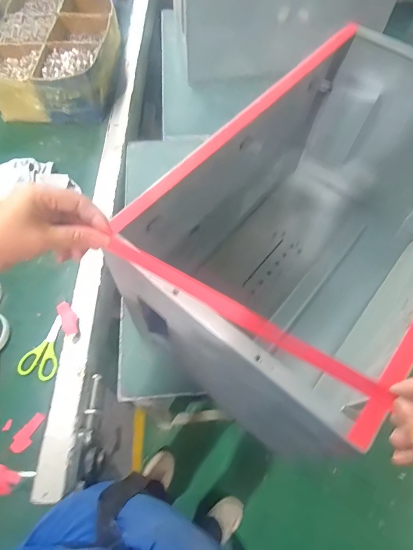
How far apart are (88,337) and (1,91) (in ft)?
2.108

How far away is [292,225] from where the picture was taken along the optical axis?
91.7cm

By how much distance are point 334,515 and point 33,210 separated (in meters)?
1.294

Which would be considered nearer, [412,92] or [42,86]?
[412,92]

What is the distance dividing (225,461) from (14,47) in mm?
1347

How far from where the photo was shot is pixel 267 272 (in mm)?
682

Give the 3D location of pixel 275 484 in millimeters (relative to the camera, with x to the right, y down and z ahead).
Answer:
(233, 711, 1184)

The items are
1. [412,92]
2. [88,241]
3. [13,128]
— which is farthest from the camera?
[13,128]

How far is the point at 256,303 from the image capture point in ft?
2.153

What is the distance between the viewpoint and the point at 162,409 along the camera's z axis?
121.6cm

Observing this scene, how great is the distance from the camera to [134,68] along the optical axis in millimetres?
977

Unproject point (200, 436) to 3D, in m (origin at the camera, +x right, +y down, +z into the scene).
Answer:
(-0.021, 0.554, 1.193)

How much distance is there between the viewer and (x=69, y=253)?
0.302 m

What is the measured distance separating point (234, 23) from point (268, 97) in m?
0.543

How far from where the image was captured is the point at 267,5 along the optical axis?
80.5cm

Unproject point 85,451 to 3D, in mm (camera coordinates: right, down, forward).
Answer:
(-187, 275, 539)

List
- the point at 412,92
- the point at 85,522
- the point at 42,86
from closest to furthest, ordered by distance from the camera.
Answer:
the point at 85,522
the point at 412,92
the point at 42,86

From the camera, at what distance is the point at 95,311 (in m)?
0.626

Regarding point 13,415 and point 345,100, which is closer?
point 13,415

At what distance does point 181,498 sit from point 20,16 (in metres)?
1.465

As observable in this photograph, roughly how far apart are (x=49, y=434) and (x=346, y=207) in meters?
0.714

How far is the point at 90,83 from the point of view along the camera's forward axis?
0.802 meters

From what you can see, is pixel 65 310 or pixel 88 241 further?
pixel 65 310
